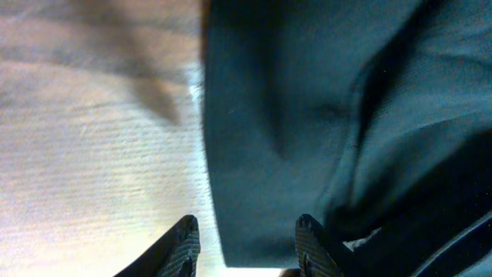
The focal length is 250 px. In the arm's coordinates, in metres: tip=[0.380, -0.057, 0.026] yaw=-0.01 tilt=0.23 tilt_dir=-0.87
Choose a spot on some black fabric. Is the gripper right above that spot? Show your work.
Black fabric: at (349, 80)
Going straight down, the gripper lands at: (236, 167)
Gap right in the picture ≈ 0.047 m
Gap up in the picture ≈ 0.043 m
Picture right, in the arm's axes = (cos(yaw), sin(yaw)) = (cos(-0.01), sin(-0.01)) = (1.000, -0.010)
Picture up, in the arm's axes = (-sin(yaw), cos(yaw)) = (0.010, 1.000)
Move = gap right × picture right + gap up × picture up = 0.047 × (1.000, -0.010) + 0.043 × (0.010, 1.000) = (0.047, 0.043) m
New position = tip + move = (0.380, -0.057) + (0.047, 0.043) = (0.427, -0.014) m
Length of the move = √(0.047² + 0.043²) = 0.064 m
Lined up (within 0.02 m)? 0.064 ≥ 0.02, so no
